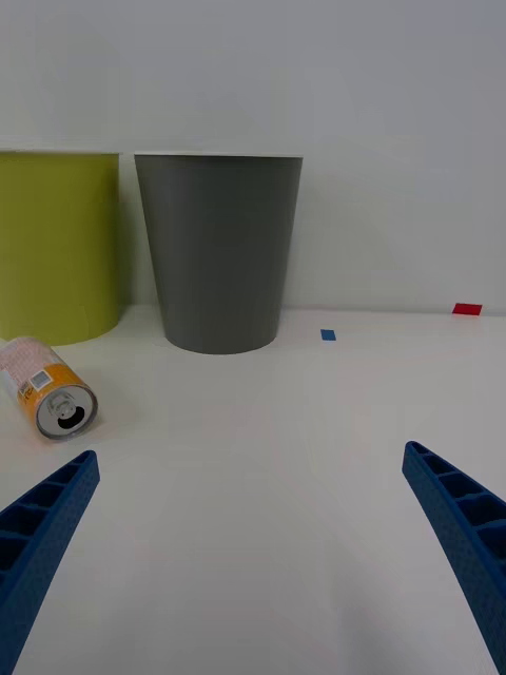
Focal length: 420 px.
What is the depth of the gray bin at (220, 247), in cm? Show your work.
Real size: about 22.4 cm
Edges: (214, 353), (218, 156)
Apparent size = sqrt((218 - 214)^2 + (353 - 156)^2) = 197 px
Distance = focal length * real size / apparent size = 420 * 22.4 / 197 = 47.8 cm
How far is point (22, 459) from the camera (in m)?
0.33
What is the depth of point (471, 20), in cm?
51.3
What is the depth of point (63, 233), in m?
0.47
